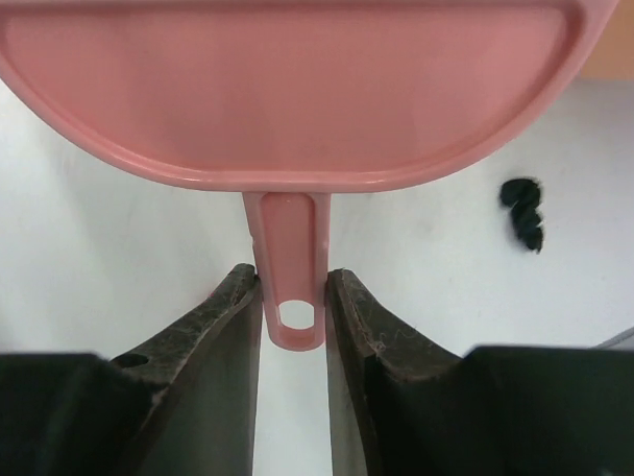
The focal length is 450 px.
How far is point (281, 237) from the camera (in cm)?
11.8
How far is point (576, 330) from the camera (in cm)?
40.9
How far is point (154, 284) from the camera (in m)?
0.30
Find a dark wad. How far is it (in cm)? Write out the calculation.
Position in the image: (522, 213)
Endpoints: (519, 177), (522, 245)
Apparent size = sqrt((522 - 519)^2 + (245 - 177)^2) = 68 px
Actual size ≈ 5.6 cm
Distance from the camera = focal length * actual size / apparent size = 450 * 5.6 / 68 = 37.1 cm
